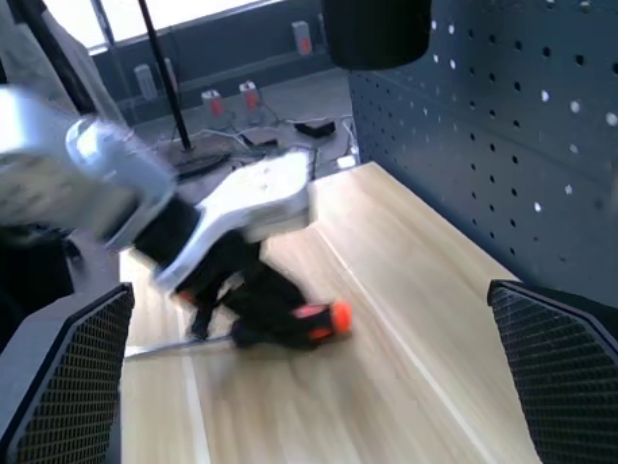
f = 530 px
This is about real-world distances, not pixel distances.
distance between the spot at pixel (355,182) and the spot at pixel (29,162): 37.1 cm
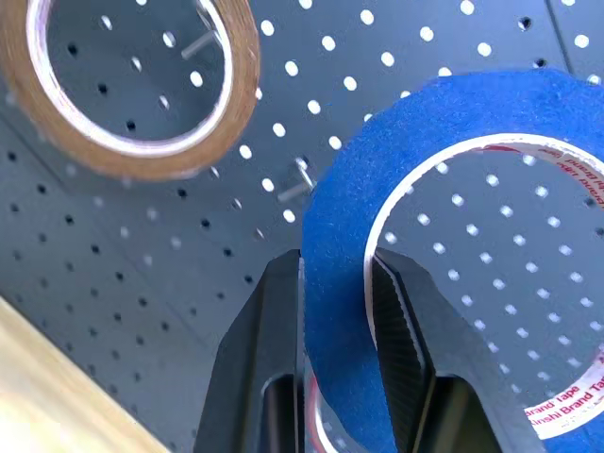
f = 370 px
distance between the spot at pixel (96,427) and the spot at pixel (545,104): 33.4 cm
